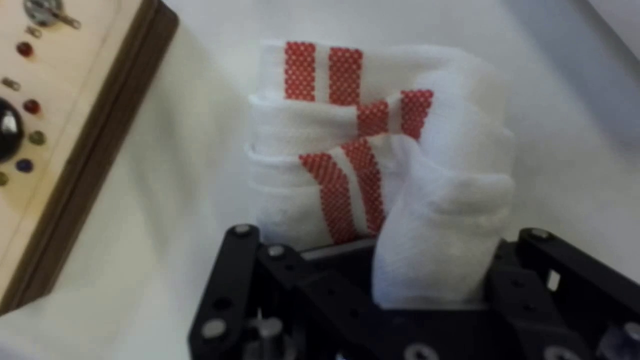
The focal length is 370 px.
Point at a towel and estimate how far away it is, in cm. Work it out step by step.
Pixel: (381, 151)
Endpoints: (250, 172), (512, 180)
Size in the image = √((512 - 250)² + (180 - 172)²) = 262 px
True size ≈ 8.5 cm
Distance from the camera = focal length · true size / size in the image = 370 · 8.5 / 262 = 12.0 cm
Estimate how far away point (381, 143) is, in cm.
13.0
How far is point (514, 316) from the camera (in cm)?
8.5
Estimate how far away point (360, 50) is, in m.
0.122
